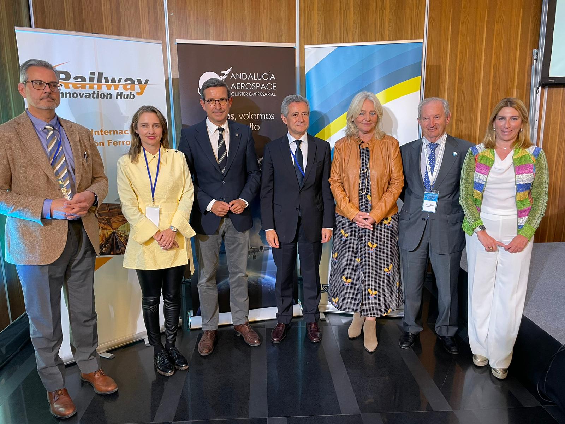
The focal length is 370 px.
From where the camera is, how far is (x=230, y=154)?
9.17 feet

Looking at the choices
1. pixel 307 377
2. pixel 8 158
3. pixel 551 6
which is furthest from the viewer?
pixel 551 6

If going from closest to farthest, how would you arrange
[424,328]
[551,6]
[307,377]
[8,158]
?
[8,158] → [307,377] → [424,328] → [551,6]

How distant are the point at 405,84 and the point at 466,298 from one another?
6.32 ft

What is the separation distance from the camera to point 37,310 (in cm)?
215

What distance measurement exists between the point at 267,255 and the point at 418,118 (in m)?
1.80

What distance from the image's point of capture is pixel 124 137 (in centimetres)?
293

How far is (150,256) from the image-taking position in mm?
2455

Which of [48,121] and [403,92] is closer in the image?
[48,121]

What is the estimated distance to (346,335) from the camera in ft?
10.4

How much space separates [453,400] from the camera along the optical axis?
7.60ft

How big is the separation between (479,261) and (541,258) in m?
1.65

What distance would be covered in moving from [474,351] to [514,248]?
0.82 meters

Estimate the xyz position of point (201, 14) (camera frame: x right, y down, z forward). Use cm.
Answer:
(-82, -201, 380)

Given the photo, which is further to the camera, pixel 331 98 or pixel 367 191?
pixel 331 98

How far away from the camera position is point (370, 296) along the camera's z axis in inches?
114

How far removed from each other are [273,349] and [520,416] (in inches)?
64.9

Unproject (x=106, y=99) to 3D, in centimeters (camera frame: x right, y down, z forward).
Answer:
(-134, -85, 283)

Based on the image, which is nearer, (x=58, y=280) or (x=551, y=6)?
(x=58, y=280)

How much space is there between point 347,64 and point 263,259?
77.4 inches

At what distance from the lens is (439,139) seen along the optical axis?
268cm

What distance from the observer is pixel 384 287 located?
2881 mm

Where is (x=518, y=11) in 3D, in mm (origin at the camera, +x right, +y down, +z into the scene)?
(2504, -2122, 3963)
